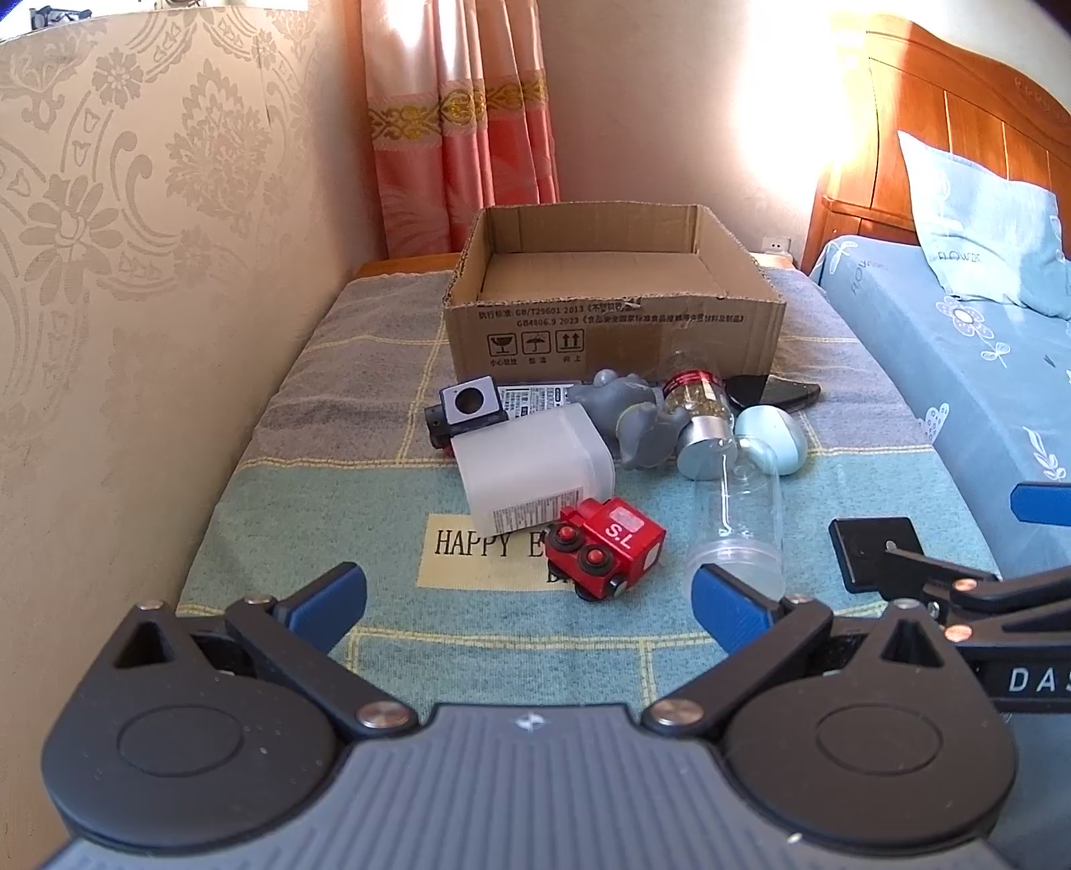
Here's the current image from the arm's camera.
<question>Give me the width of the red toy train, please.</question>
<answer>The span of the red toy train from edge to edge is 5.5 centimeters.</answer>
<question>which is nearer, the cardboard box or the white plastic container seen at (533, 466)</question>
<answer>Between the white plastic container seen at (533, 466) and the cardboard box, the nearer to the camera turns out to be the white plastic container.</answer>
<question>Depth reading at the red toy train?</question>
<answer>The camera sees the red toy train at a depth of 24.9 centimeters.</answer>
